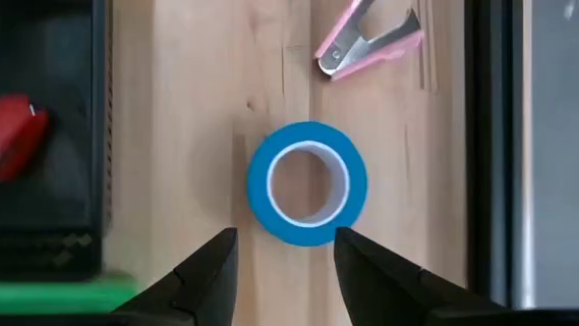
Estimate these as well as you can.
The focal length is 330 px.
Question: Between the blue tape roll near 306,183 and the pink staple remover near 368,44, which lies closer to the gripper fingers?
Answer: blue tape roll

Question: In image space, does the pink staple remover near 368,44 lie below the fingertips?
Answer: no

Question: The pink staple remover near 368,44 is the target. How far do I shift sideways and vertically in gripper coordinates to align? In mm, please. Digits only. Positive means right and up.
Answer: +48, +64

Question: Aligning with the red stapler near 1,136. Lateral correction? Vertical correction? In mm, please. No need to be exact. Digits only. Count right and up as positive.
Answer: -129, +24

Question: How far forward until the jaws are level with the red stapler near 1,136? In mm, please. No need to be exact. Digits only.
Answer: 51

